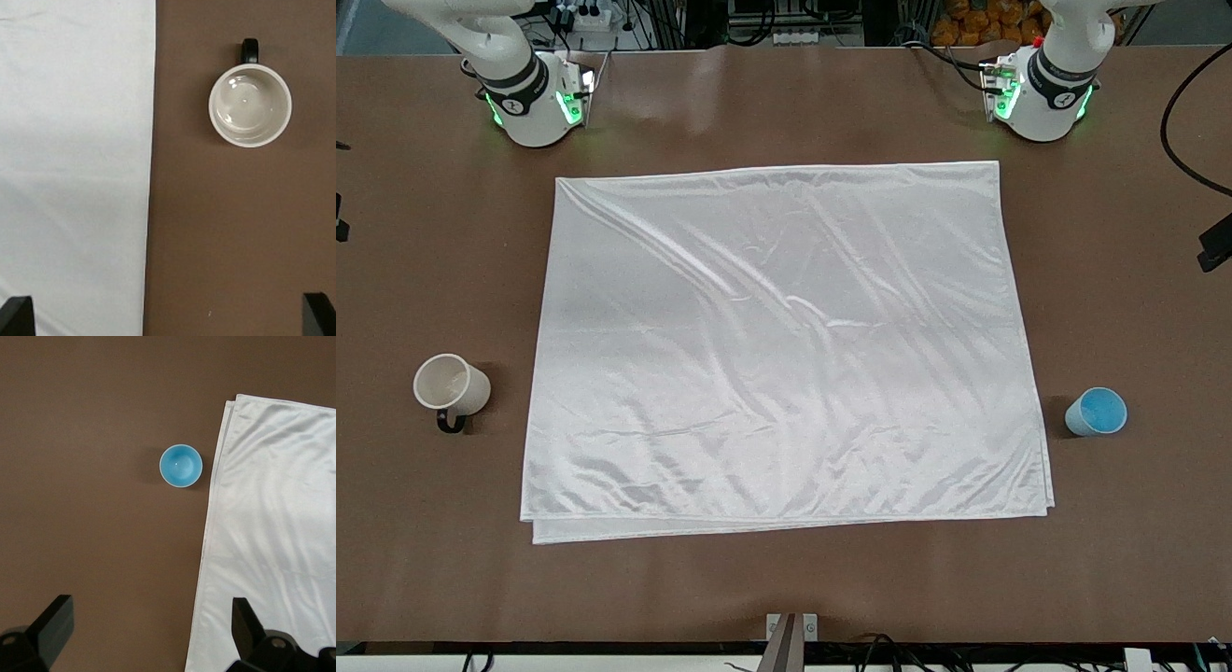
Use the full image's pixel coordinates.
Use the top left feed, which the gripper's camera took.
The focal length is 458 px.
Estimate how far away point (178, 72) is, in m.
0.600
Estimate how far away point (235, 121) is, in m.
0.592
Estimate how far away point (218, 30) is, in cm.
59.3
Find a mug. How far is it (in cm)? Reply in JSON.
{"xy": [250, 106], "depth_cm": 58.8}
